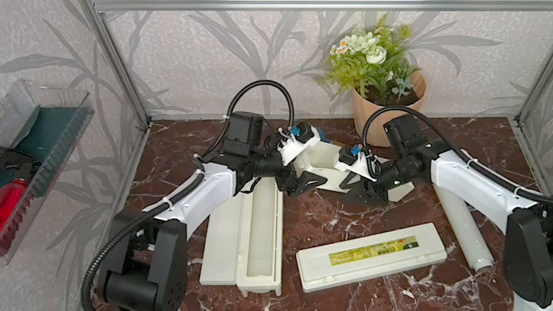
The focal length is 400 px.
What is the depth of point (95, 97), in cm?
102.3
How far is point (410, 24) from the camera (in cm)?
103.4
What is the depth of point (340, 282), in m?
0.891
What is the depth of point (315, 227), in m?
0.995
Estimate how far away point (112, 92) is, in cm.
110.1
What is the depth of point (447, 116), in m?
1.248
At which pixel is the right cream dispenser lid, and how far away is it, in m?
(388, 252), 0.914 m
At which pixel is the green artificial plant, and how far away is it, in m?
(379, 61), 0.937 m
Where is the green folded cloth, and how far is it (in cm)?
(65, 124), 71.4 cm
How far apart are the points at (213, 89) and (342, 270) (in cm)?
66.1
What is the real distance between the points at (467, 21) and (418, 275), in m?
0.652
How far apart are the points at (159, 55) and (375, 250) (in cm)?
77.3
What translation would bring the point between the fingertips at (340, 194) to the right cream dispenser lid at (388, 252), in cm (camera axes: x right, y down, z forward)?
11.3, 13.8, 3.6
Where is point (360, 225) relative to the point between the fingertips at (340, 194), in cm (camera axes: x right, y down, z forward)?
5.7, 9.0, 11.8
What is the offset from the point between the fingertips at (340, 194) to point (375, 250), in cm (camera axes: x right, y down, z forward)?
8.2, 13.3, 3.6
